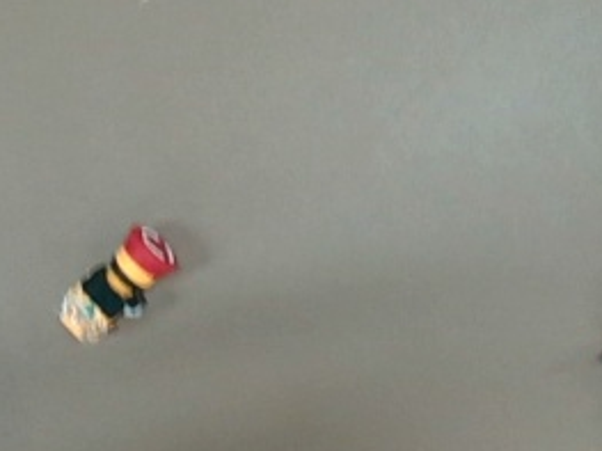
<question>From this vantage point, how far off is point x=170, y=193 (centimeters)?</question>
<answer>58.8 cm</answer>
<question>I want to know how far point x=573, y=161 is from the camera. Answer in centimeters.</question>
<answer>55.9 cm</answer>
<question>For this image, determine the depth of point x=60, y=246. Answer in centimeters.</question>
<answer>59.7 cm</answer>
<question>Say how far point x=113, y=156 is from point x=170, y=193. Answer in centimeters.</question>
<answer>4.4 cm</answer>
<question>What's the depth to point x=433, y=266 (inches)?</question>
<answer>22.5 in</answer>
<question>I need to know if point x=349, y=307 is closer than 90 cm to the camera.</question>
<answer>yes</answer>
